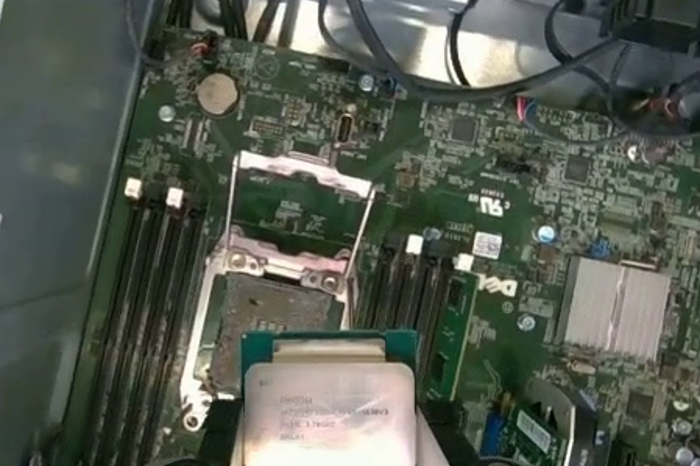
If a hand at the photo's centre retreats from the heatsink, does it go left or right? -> left
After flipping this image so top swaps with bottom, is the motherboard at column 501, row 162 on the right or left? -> right
